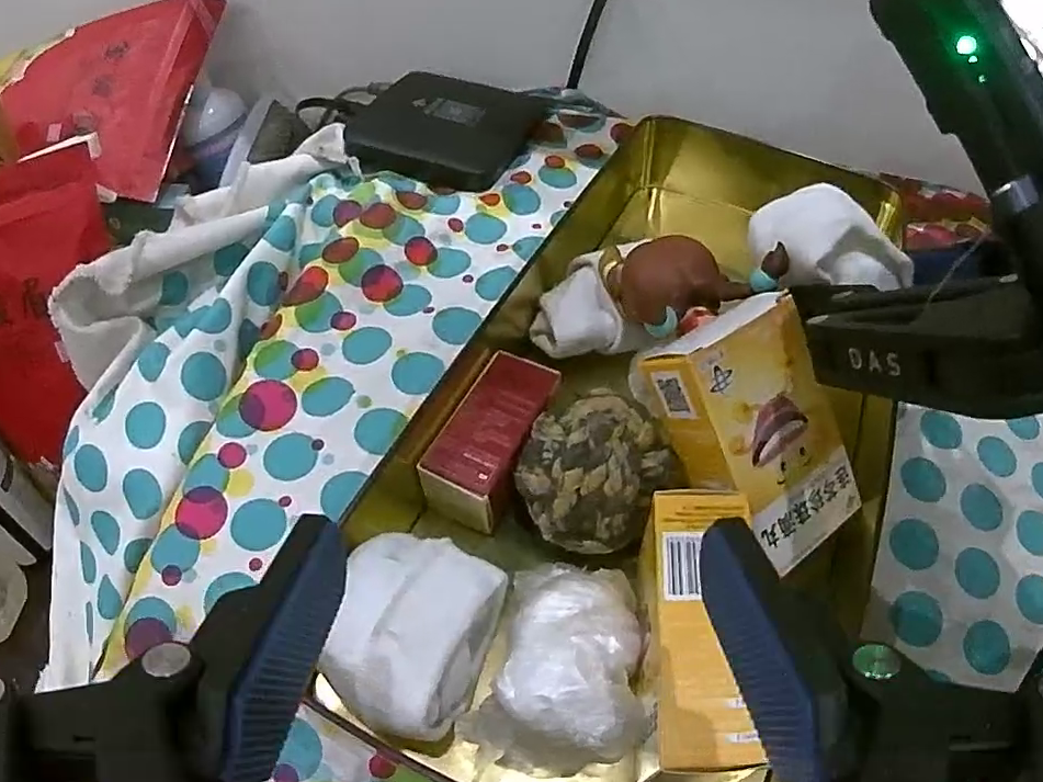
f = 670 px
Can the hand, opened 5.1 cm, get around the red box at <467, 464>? yes
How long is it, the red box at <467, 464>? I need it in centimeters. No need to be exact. roughly 7 cm
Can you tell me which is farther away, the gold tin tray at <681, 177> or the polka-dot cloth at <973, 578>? the gold tin tray
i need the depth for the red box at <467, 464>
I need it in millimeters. roughly 226 mm
